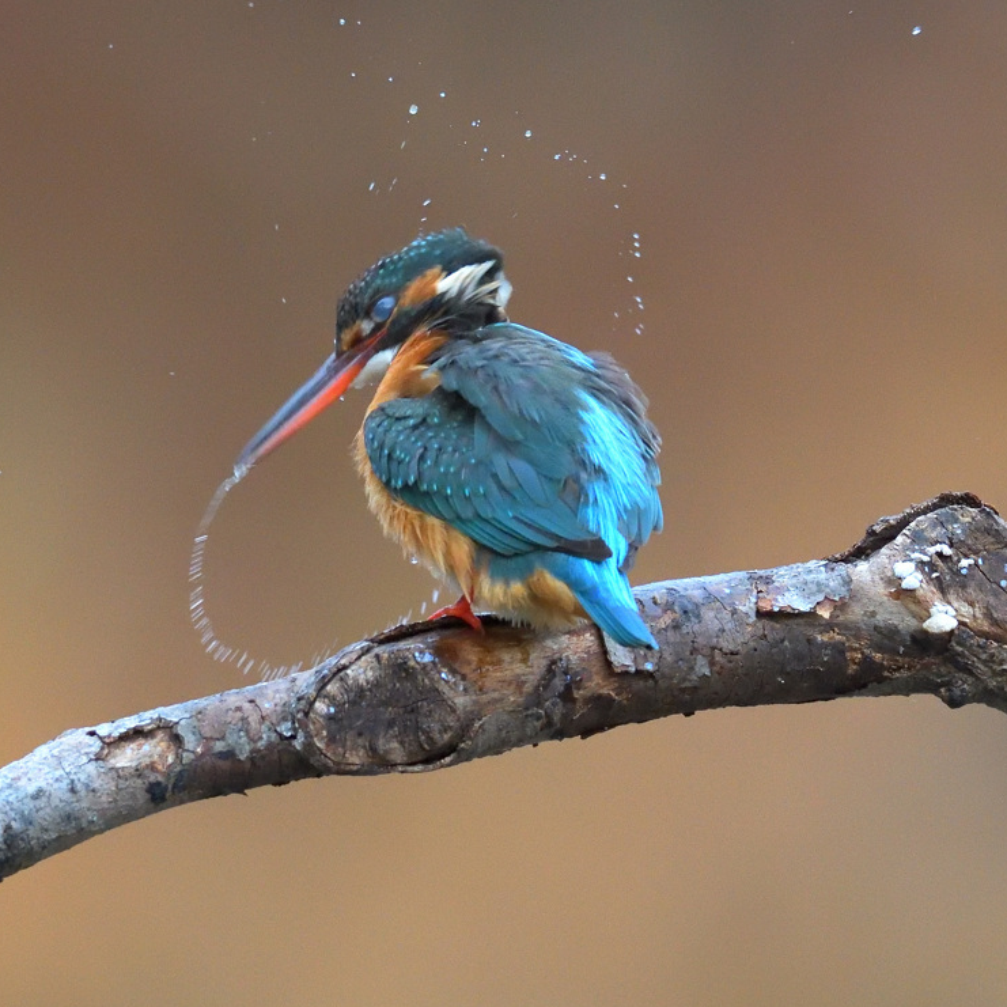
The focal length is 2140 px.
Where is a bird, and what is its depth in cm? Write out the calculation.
Position in the image: (489, 440)
Opposite edges: (360, 277), (657, 644)
Size in the image = √((657 - 360)² + (644 - 277)²) = 472 px
Physical size ≈ 10.4 cm
Distance = focal length × physical size / size in the image = 2140 × 10.4 / 472 = 47.2 cm
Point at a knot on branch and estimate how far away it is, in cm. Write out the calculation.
Position in the image: (383, 711)
Opposite edges: (301, 730), (464, 695)
Size in the image = √((464 - 301)² + (730 - 695)²) = 167 px
Physical size ≈ 3.4 cm
Distance = focal length × physical size / size in the image = 2140 × 3.4 / 167 = 43.6 cm
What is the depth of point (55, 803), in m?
0.431
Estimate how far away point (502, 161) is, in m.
0.660
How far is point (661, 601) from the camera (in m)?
0.471
